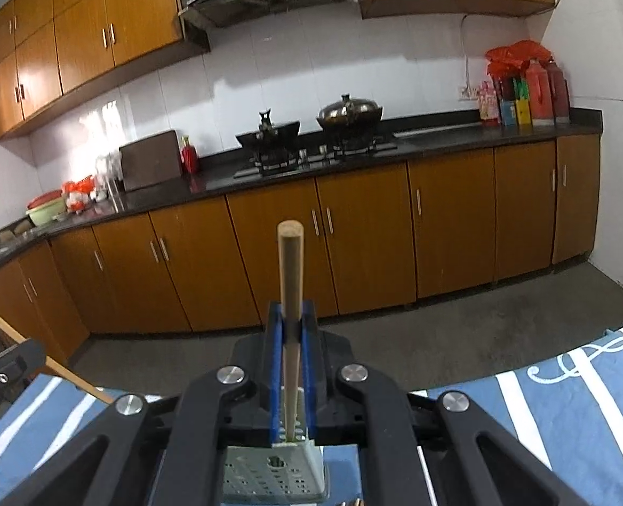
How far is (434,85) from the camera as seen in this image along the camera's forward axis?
1587 mm

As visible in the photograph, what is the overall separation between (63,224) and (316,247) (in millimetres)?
1401

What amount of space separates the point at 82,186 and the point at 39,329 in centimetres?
98.9

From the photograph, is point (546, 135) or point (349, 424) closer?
point (349, 424)

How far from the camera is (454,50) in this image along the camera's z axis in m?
1.497

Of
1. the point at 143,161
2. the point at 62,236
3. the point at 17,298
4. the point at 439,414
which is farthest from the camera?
the point at 143,161

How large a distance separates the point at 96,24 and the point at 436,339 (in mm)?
2267

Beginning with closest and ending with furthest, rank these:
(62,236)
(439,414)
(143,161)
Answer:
(439,414) < (62,236) < (143,161)

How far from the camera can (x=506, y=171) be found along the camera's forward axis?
1.234 metres

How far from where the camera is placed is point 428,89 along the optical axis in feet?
5.245

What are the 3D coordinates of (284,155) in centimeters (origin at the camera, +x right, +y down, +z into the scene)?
(-12.5, -44.9, 147.2)

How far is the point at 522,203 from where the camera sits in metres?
1.290

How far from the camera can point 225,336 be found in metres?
1.621

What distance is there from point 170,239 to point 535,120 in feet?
6.386

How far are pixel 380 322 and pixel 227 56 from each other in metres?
1.623

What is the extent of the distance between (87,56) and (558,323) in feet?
8.721

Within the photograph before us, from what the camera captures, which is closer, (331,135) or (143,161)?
(331,135)

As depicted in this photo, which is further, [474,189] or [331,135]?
[331,135]

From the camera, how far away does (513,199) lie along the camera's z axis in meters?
1.282

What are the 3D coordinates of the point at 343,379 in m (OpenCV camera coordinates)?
(0.008, 0.032, 0.077)

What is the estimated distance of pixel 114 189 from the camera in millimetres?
1762

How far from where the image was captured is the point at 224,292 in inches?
58.97

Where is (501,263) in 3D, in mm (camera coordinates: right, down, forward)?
(937, 63, 1421)
